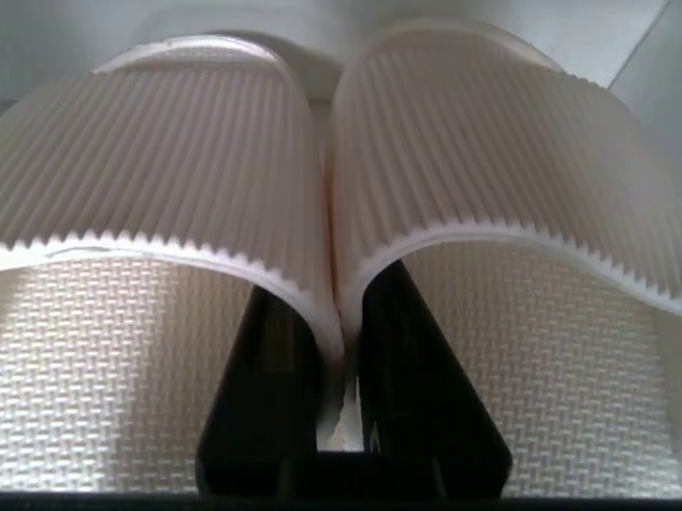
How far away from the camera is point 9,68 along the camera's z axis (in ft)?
0.68

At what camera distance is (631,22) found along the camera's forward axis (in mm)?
217

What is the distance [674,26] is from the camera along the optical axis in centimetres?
19.9

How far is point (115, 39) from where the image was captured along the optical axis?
20.3 centimetres

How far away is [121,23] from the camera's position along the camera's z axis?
199 mm

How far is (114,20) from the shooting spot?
0.646 ft

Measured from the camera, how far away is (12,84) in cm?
21.5

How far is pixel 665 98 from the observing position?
0.659 ft

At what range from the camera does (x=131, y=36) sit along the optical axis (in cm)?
20.3

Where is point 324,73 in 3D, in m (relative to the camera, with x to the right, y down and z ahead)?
(-0.008, -0.088, 0.224)

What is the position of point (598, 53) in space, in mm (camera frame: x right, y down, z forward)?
(120, -95, 229)
